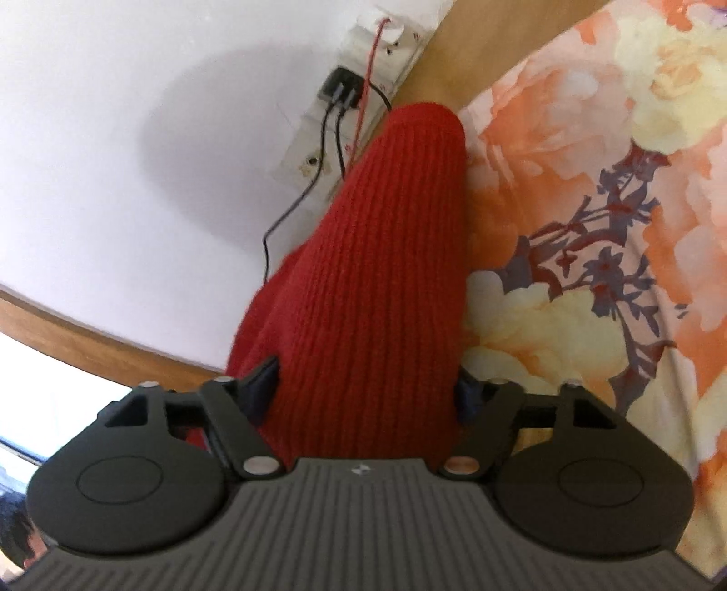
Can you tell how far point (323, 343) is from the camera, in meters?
0.117 meters
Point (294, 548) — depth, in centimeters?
3.7 centimeters
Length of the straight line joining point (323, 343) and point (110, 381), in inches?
23.7 inches
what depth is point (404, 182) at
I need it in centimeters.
17.1 centimeters
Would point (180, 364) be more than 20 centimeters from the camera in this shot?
Yes
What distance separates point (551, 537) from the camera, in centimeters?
3.5 centimeters
